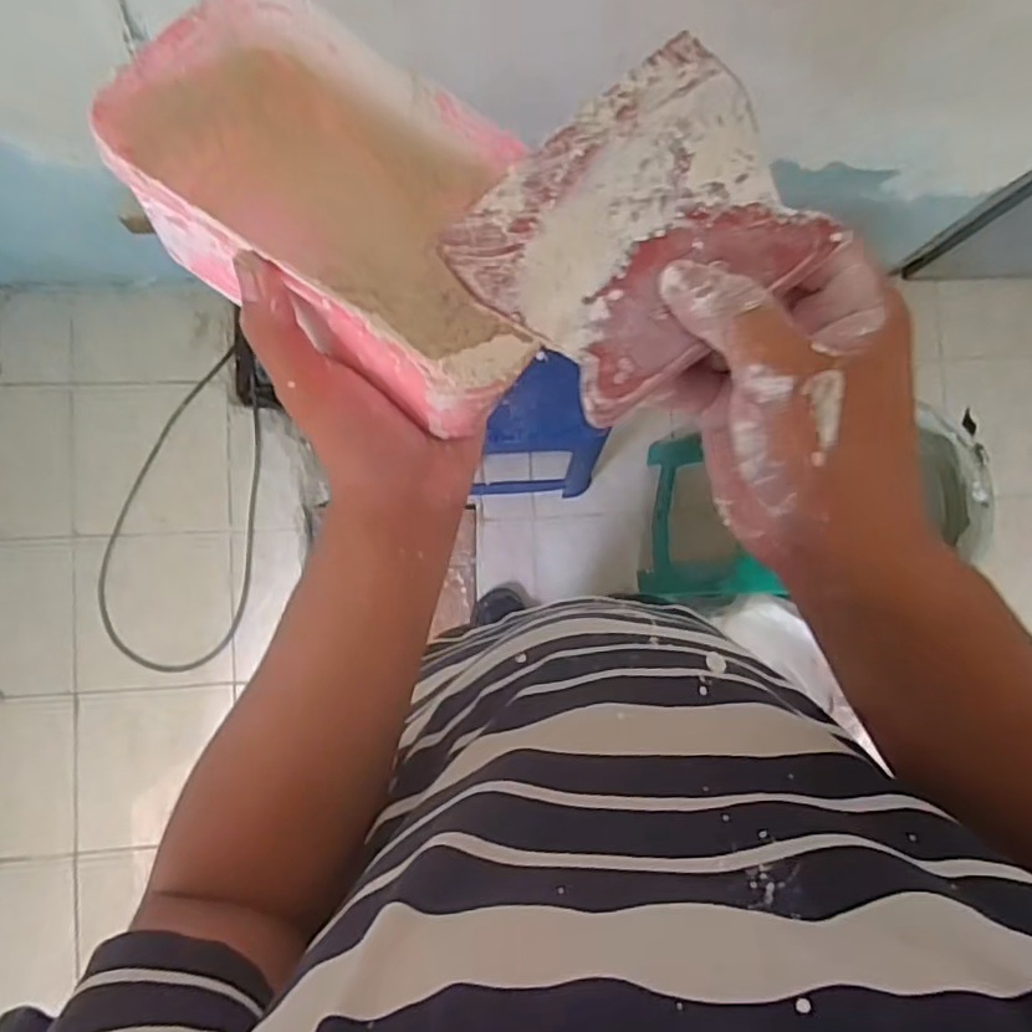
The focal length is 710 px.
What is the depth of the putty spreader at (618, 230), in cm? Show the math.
Edges: (477, 299), (741, 84)
Real span ~ 12.6 cm
Span in the image = sqrt((741 - 477)**2 + (299 - 84)**2) = 340 px
Depth = focal length * real span / span in the image = 710 * 12.6 / 340 = 26.3 cm
